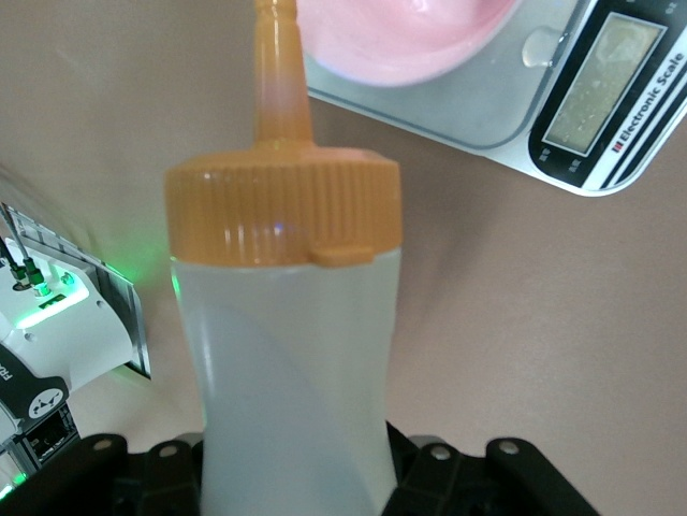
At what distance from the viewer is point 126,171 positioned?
38.5cm

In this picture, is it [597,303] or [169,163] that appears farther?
[169,163]

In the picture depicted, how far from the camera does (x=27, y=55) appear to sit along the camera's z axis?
0.368m

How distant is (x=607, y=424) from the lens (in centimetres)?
28.3

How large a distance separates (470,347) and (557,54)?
20.0 centimetres

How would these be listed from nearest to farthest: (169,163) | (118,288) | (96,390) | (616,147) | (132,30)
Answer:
(616,147) < (132,30) < (169,163) < (118,288) < (96,390)

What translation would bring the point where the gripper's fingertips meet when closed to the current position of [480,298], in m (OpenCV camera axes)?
(0.101, -0.034, 0.115)

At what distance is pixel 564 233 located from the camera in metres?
0.234

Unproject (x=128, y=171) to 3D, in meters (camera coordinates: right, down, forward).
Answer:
(-0.202, -0.082, 0.383)

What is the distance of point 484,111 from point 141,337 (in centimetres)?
51.5

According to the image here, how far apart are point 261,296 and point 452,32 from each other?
163 millimetres

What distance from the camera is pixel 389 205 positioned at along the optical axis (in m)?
0.237

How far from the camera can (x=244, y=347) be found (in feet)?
0.244

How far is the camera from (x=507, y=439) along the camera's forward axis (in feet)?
0.348

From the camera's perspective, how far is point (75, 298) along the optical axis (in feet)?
1.633

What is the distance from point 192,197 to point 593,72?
0.179 m

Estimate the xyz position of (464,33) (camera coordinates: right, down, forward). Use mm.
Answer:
(51, -97, 178)

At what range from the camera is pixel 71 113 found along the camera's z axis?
38.0cm

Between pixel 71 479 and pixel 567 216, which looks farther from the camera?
pixel 567 216

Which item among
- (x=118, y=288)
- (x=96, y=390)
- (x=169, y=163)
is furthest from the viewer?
(x=96, y=390)

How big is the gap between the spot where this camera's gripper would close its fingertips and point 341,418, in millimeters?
91

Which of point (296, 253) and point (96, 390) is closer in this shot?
point (296, 253)

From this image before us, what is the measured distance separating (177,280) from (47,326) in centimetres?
50.3

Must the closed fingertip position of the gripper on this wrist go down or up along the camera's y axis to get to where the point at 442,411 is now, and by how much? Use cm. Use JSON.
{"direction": "down", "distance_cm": 6.8}

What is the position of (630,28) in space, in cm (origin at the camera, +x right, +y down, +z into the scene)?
(11.1, -9.0, 16.1)

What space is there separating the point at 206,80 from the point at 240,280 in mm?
270

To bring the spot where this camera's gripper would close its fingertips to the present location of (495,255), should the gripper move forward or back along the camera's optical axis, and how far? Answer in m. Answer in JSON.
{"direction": "forward", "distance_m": 0.095}
